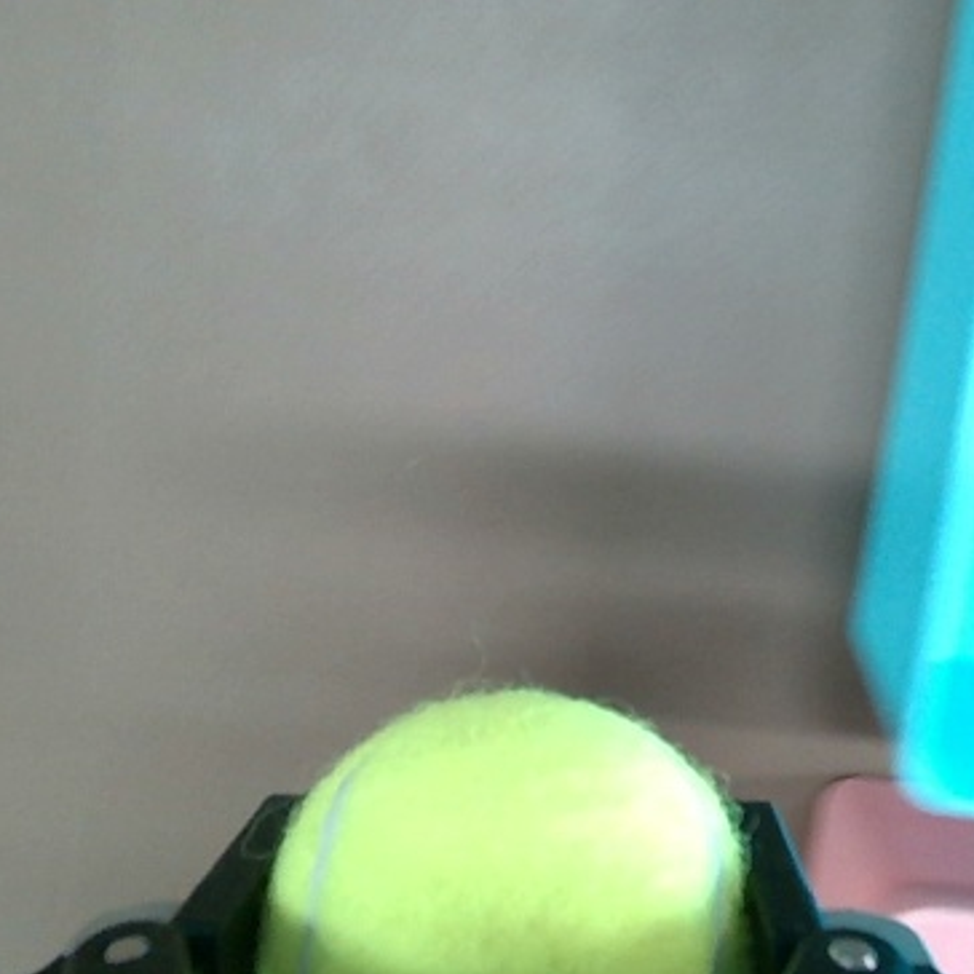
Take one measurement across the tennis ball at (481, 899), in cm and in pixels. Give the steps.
True size: about 6.0 cm
Edges: (268, 899), (739, 899)
Size in the image = 739 - 268 = 471 px
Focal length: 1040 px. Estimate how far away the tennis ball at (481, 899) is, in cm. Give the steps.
Depth = focal length * true size / size in the image = 1040 * 6.0 / 471 = 13.2 cm
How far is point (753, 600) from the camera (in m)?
0.366
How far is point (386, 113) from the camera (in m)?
0.338
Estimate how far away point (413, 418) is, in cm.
35.5
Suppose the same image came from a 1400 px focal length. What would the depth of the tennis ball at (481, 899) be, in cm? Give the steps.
Depth = focal length * true size / size in the image = 1400 * 6.0 / 471 = 17.8 cm
